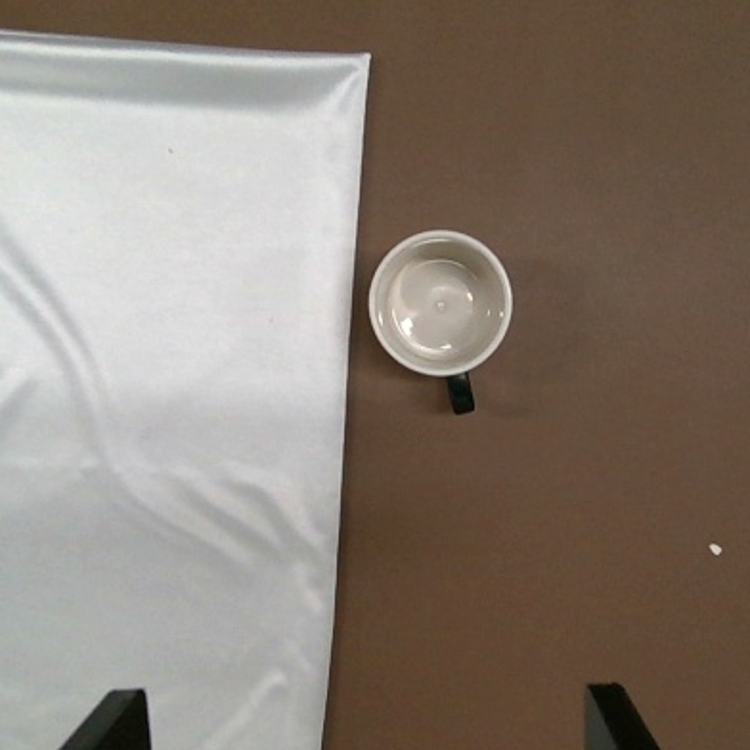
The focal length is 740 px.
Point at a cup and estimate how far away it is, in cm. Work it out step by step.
Position in the image: (441, 289)
Edge pixels: (413, 368), (468, 236)
Span in pixels = sqrt((468 - 413)^2 + (368 - 236)^2) = 143 px
Physical span: about 10.3 cm
Distance = focal length * physical span / span in pixels = 740 * 10.3 / 143 = 53.3 cm
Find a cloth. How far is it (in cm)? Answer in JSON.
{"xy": [79, 247], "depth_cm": 57.3}
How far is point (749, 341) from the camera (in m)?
0.56
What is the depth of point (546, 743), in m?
0.61
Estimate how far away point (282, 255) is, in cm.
56.8
